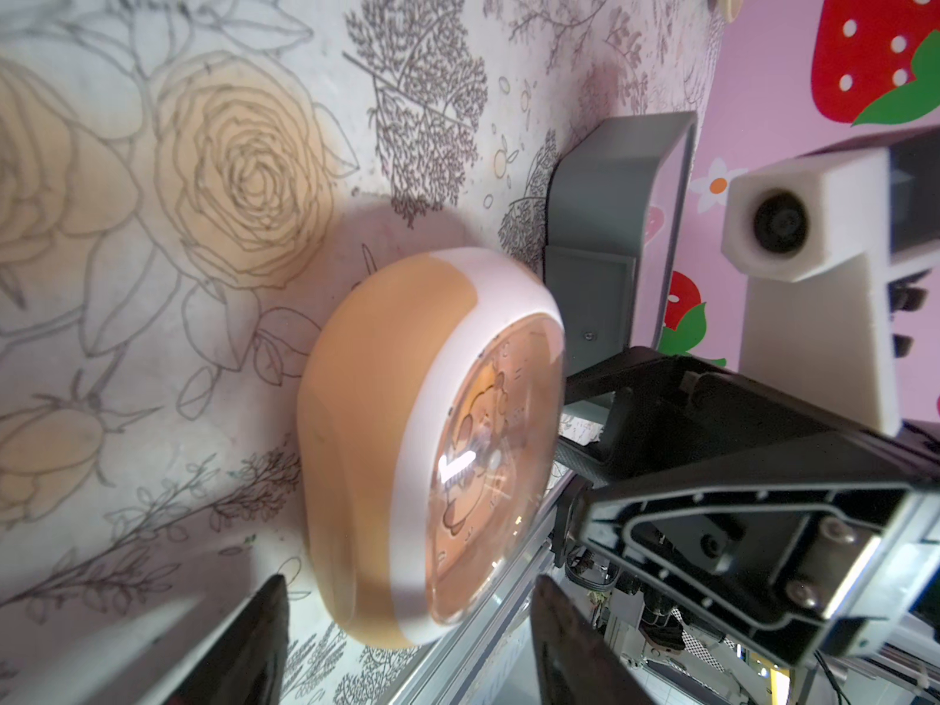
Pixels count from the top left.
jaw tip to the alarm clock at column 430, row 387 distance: 5.0 cm.
